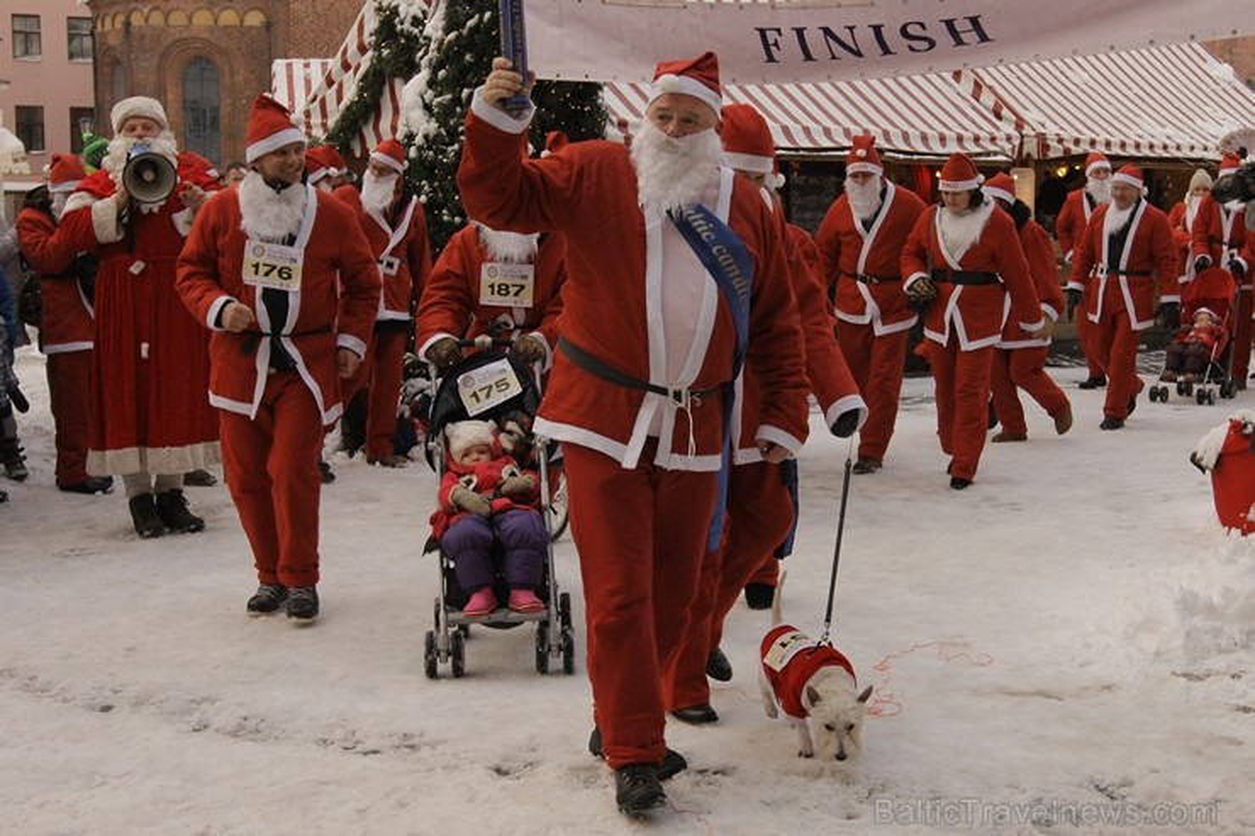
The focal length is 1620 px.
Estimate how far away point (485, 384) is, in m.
6.73
